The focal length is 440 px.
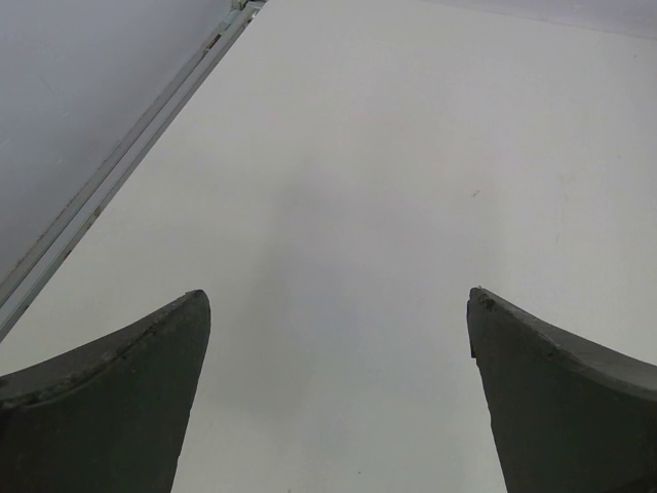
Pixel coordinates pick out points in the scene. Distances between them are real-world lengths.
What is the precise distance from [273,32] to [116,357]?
0.407 meters

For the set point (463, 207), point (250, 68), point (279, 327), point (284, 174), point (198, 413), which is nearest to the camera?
point (198, 413)

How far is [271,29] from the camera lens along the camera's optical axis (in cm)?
42.9

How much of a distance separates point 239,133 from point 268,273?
132 millimetres

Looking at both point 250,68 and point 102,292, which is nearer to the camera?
point 102,292

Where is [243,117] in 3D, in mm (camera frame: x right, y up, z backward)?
(-68, 103, -357)

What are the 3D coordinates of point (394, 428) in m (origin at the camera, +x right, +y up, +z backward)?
(0.034, -0.092, -0.221)

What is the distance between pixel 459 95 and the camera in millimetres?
369

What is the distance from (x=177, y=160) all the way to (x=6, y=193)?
0.374ft

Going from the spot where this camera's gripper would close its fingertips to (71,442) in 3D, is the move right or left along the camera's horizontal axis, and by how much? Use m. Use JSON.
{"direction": "left", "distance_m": 0.046}

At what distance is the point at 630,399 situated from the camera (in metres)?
0.065

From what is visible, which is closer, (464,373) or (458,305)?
(464,373)

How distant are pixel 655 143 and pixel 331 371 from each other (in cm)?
31.0

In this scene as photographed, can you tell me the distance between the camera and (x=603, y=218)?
0.965ft

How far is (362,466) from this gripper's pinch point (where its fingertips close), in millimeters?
109

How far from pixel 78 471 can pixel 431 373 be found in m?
0.191

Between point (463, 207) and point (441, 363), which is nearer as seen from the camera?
point (441, 363)

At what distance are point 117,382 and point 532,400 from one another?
3.51 inches

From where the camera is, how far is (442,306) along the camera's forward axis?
259 mm

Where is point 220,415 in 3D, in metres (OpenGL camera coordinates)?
(-0.055, -0.087, -0.227)

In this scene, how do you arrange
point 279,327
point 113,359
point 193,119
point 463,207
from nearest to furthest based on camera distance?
point 113,359 → point 279,327 → point 463,207 → point 193,119

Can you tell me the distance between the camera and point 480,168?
0.321 meters

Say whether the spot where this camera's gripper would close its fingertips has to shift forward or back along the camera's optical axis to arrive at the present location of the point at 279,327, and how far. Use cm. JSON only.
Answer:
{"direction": "forward", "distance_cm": 10.4}

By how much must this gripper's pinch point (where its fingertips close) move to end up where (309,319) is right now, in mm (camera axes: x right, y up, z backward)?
(-14, -24, -107)

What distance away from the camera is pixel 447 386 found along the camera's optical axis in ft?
0.762

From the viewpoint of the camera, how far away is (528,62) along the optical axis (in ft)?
1.299

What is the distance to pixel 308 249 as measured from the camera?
0.931 ft
